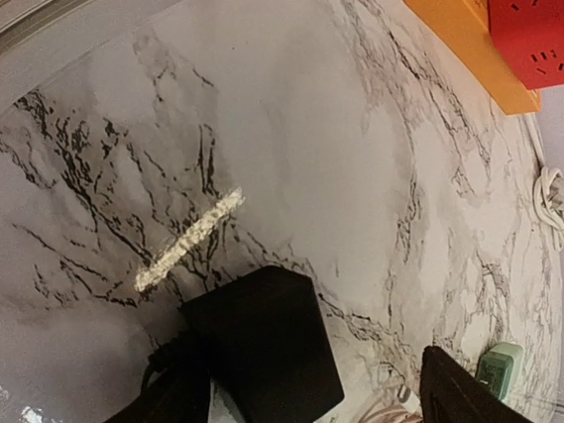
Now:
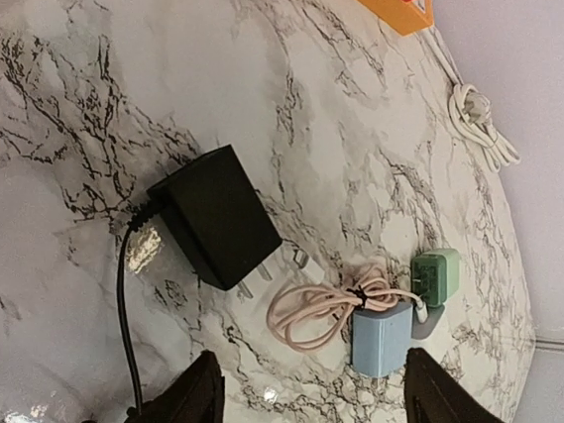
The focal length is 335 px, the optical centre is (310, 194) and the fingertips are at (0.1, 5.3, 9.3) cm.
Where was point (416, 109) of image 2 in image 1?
[509, 199]
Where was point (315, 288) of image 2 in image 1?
[396, 410]
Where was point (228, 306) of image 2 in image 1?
out of view
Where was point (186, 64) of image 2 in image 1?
[311, 172]
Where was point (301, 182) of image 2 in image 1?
[408, 302]
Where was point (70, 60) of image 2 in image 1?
[159, 162]
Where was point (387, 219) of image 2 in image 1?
[469, 322]
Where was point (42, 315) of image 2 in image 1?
out of view
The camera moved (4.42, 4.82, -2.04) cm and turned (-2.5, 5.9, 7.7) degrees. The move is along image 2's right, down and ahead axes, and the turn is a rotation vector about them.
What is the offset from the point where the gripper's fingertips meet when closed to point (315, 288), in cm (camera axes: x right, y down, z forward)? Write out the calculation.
Same point in image 1: (396, 410)
Lens distortion: too large to triangulate
Depth by eye ≈ 17.4 cm
Right of the camera = (x - centre x) * depth / focal length = (315 - 310) * 17.4 / 335 = 0.3 cm
Down from the camera = (y - centre y) * depth / focal length = (288 - 194) * 17.4 / 335 = 4.9 cm
From the fingertips = (right, down, depth) - fingertips = (0.3, 4.9, 17.4) - (0.1, 5.3, 9.3) = (0.2, -0.4, 8.1) cm
Between the fingers? no
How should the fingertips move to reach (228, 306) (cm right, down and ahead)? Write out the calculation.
Same point in image 1: out of view, so can't triangulate
Depth by eye ≈ 15.1 cm
Right of the camera ≈ -3.9 cm
Down from the camera ≈ 5.4 cm
From the fingertips = (right, down, depth) - fingertips = (-3.9, 5.4, 15.1) - (0.1, 5.3, 9.3) = (-4.0, 0.1, 5.8) cm
Between the fingers? no
